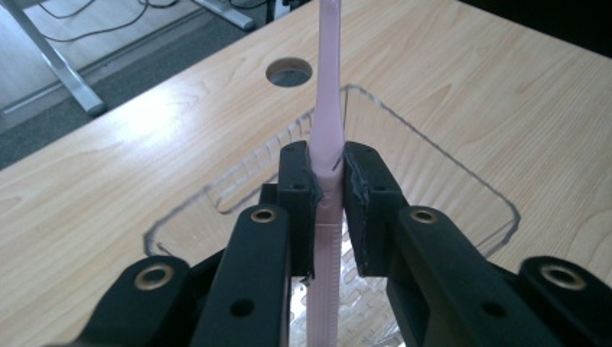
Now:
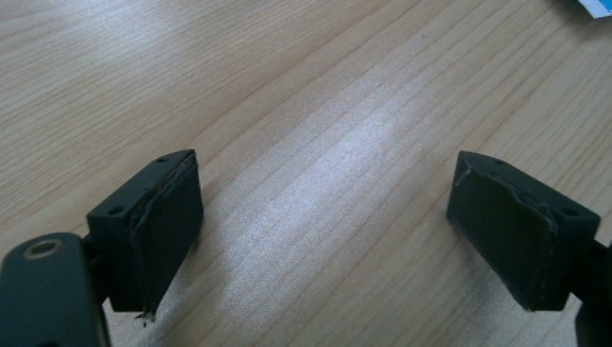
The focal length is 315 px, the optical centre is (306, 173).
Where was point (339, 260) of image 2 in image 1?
out of view
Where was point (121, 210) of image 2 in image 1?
on the gripper
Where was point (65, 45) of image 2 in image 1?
out of view
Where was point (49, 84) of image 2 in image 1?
out of view
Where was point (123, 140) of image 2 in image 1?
out of view
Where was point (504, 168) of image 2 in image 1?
on the gripper
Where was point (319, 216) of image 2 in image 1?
out of view
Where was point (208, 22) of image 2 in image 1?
out of view
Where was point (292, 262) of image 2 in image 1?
out of view
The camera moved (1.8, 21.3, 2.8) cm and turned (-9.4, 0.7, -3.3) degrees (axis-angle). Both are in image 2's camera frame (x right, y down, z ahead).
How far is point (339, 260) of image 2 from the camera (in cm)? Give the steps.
Match in image 1: out of view, so can't triangulate
Depth ≈ 9.9 cm
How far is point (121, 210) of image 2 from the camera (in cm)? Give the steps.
Match in image 1: it moves with the camera, so can't triangulate
Depth ≈ 6.5 cm
